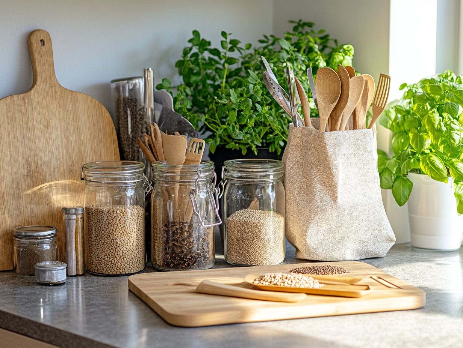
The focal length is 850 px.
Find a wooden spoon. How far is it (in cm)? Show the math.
Pixel: (247, 292)
Endpoints: (196, 287), (303, 298)
Apparent size = √((303 − 196)² + (298 − 287)²) = 108 px
Real size ≈ 14.6 cm
Depth = focal length × real size ÷ apparent size = 850 × 14.6 ÷ 108 = 114.9 cm
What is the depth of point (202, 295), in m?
1.163
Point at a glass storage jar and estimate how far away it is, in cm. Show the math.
Pixel: (114, 217)
Endpoints: (113, 161), (115, 274)
Apparent size = √((115 − 113)² + (274 − 161)²) = 113 px
Real size ≈ 17.7 cm
Depth = focal length × real size ÷ apparent size = 850 × 17.7 ÷ 113 = 133.1 cm
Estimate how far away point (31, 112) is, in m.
1.376
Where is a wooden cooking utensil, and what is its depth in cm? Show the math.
Pixel: (322, 290)
Endpoints: (244, 280), (369, 291)
Apparent size = √((369 − 244)² + (291 − 280)²) = 125 px
Real size ≈ 17.2 cm
Depth = focal length × real size ÷ apparent size = 850 × 17.2 ÷ 125 = 117.0 cm
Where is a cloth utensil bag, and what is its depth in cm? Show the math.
Pixel: (334, 196)
Endpoints: (316, 118), (349, 260)
Apparent size = √((349 − 316)² + (260 − 118)²) = 146 px
Real size ≈ 23.7 cm
Depth = focal length × real size ÷ apparent size = 850 × 23.7 ÷ 146 = 138.0 cm
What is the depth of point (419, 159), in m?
1.445
